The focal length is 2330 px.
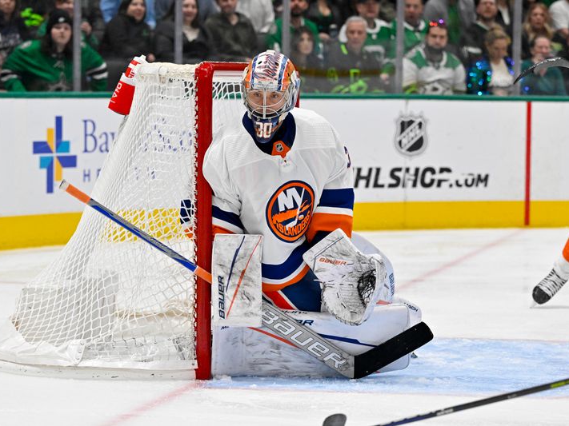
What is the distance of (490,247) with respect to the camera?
43.1 ft

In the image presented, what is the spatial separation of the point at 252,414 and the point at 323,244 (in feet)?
2.50

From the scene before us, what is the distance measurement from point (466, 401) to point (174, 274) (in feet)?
4.05

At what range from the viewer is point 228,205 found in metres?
6.52

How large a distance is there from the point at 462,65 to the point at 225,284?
9.17 meters

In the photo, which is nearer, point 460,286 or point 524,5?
point 460,286

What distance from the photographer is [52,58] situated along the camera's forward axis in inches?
520

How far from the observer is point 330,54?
1496 centimetres

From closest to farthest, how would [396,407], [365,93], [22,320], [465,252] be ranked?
[396,407], [22,320], [465,252], [365,93]

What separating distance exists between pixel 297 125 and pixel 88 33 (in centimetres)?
704

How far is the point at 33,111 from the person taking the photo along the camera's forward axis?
12500 mm

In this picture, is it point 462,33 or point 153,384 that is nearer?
point 153,384

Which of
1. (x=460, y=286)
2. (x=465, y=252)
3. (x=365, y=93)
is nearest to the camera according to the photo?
(x=460, y=286)

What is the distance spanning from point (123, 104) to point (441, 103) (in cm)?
781

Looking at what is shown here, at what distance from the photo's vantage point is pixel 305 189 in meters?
6.46

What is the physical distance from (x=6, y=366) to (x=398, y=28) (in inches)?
332

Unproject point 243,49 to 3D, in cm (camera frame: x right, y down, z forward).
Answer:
(-25, -101, 1445)

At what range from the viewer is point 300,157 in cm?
643

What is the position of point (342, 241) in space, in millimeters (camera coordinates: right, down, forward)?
(159, 79, 6430)

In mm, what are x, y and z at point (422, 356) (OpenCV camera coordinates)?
(429, 447, 7281)

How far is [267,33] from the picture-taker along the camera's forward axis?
14539mm

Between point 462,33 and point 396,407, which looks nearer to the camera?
point 396,407

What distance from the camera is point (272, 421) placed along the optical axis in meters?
5.69
